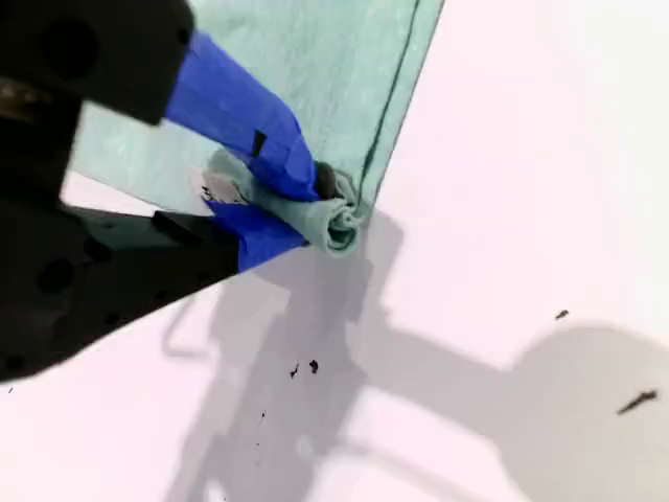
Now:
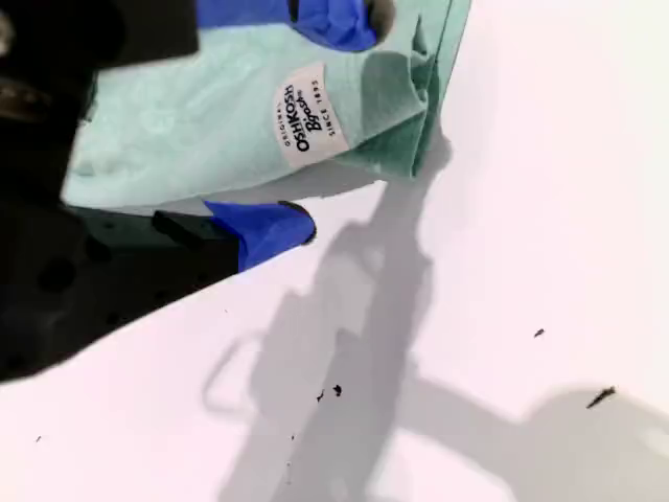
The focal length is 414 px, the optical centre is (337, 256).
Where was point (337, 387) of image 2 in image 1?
[312, 362]
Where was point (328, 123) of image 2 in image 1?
moved
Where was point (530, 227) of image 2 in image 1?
[563, 184]
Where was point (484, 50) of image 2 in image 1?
out of view
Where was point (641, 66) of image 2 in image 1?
out of view
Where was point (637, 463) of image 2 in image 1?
out of view
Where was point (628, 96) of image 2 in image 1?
out of view
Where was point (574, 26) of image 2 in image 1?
out of view
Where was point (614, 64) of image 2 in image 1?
out of view
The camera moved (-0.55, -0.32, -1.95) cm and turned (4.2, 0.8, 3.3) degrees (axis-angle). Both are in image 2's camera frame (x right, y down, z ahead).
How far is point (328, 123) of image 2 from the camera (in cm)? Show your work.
Same point in image 1: it moved, so can't triangulate
Estimated depth ≈ 9.8 cm
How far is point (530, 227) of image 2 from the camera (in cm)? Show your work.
Same point in image 1: (563, 184)
Lens distortion: small
With the camera's turn undone = (563, 184) rotated by (-4.2, -0.8, -3.3) degrees = (550, 203)
Parallax in y = 203 − 227 = -24 px
Pixels from centre = 203 − 256 = -53 px
Depth = (focal length × move down − pixels from centre × move ahead) / parallax = (414 × (-0.32) − (-53) × (-1.95)) / (-24) = (-132.48 − 103.35) / (-24) = -235.83 / (-24) = 9.8 cm
